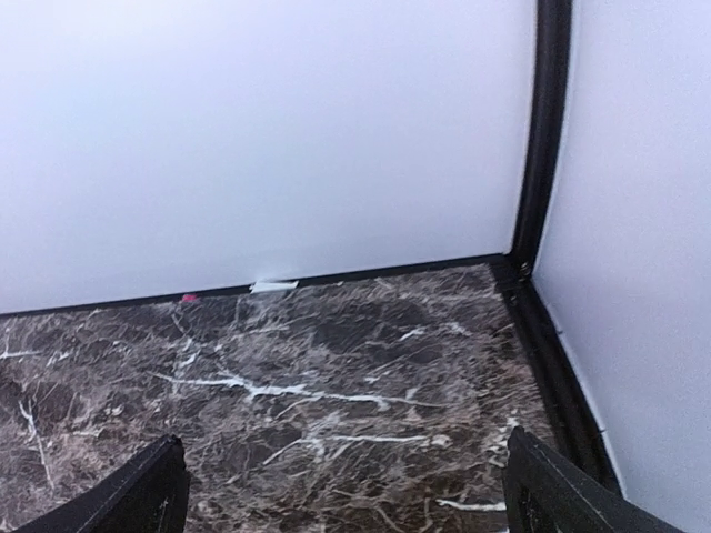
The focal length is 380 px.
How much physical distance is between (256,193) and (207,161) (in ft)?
0.223

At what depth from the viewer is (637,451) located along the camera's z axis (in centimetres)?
25.0

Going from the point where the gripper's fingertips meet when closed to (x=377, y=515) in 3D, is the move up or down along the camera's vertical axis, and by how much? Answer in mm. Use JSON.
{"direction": "down", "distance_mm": 148}

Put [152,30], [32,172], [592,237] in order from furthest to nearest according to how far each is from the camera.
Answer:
[32,172] > [592,237] > [152,30]

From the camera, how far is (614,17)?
0.213 metres

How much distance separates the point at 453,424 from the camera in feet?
1.033

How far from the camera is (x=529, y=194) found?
1.374 feet

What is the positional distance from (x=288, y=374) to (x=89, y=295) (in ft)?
1.263

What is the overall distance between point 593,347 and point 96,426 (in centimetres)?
55.8

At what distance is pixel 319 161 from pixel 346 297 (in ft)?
0.528

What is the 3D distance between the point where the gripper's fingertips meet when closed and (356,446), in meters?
0.244

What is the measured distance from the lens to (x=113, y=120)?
13.71 inches

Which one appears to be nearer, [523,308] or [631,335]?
[631,335]

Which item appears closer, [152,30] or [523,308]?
[152,30]

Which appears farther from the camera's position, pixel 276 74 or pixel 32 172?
pixel 32 172

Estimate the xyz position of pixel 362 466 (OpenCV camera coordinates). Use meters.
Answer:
(0.015, 0.171, 0.297)

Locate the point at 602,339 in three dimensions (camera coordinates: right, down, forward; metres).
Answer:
(0.264, 0.074, 0.325)

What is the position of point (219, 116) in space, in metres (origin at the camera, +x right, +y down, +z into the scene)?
(-0.131, -0.157, 0.360)

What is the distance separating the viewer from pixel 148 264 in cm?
48.4

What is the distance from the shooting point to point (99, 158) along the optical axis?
375mm

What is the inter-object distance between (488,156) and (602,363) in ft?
0.854

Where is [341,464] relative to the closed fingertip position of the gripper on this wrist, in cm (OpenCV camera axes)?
(-0.3, 11.9, 20.8)

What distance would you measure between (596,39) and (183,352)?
0.546m

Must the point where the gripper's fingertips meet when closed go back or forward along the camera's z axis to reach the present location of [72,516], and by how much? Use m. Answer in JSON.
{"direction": "back", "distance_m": 0.044}

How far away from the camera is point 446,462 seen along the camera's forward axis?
289mm

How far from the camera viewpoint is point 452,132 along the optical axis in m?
0.383

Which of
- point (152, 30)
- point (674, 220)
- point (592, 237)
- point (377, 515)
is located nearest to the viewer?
point (674, 220)
